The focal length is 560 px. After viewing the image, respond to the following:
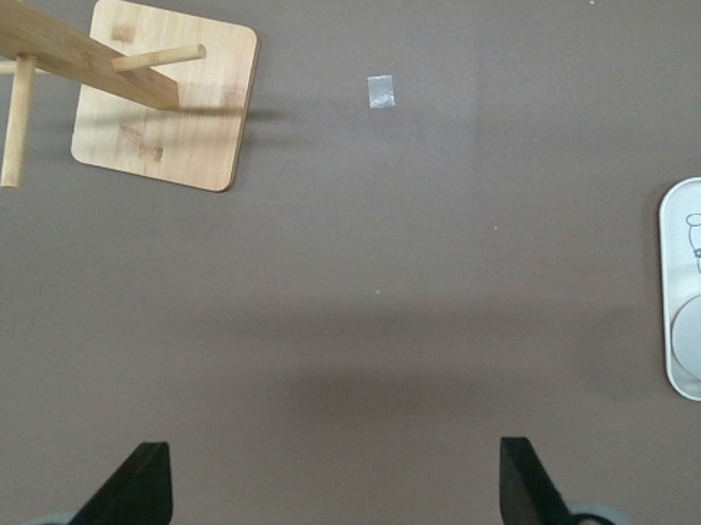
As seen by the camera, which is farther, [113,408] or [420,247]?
[113,408]

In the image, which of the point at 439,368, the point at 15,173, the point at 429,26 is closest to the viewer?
the point at 15,173

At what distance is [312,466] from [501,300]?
0.256 metres

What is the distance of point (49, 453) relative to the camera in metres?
0.599

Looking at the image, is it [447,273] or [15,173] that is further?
[447,273]

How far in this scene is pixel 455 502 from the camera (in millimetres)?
574

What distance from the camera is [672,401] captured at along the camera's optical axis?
54.6cm

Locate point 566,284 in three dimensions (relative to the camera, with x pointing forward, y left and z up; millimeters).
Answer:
(540, -212, -22)

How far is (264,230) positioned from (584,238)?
31.3cm

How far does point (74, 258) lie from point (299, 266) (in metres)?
0.228

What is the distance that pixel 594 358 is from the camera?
1.793 feet

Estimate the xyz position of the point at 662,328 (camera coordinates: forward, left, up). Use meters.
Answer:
(0.539, -0.308, -0.065)

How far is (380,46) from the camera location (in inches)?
20.71

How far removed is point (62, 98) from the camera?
554 mm

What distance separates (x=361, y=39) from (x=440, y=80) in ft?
0.280

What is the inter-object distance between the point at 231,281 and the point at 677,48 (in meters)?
0.485

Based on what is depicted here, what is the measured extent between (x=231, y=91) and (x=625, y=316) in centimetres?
44.2

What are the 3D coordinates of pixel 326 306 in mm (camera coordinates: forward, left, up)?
(559, 23, -43)

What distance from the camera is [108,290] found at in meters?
0.574

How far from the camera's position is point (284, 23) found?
1.739 feet

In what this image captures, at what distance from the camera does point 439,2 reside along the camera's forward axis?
1.697 feet

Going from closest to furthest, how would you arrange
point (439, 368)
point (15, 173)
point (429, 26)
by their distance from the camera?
point (15, 173)
point (429, 26)
point (439, 368)

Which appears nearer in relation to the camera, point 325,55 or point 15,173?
point 15,173
